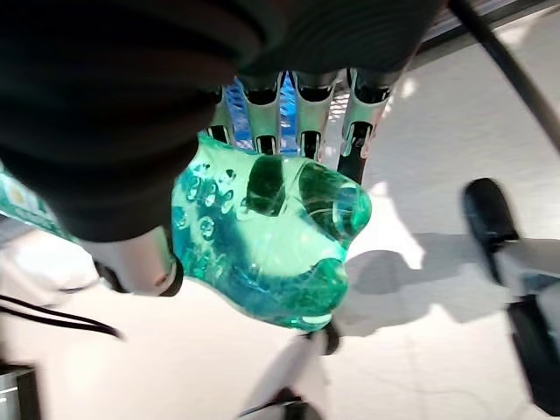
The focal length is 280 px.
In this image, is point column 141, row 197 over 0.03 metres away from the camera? Yes.
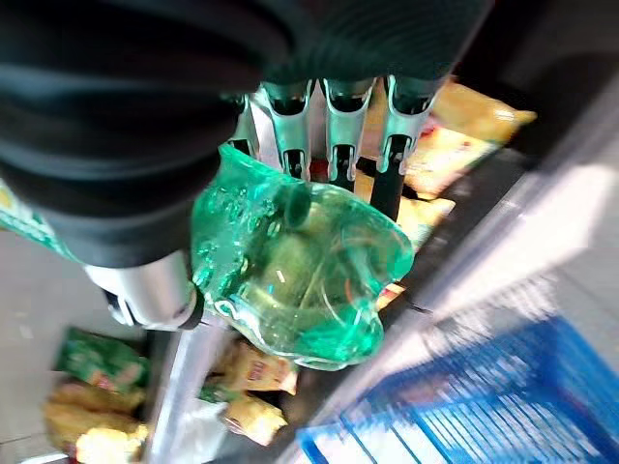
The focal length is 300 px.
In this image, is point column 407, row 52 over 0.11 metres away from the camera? No.
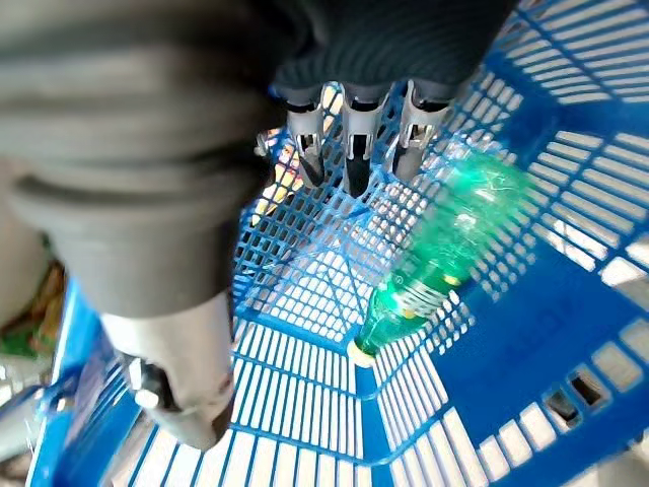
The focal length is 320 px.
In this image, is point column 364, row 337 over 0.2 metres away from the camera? Yes.
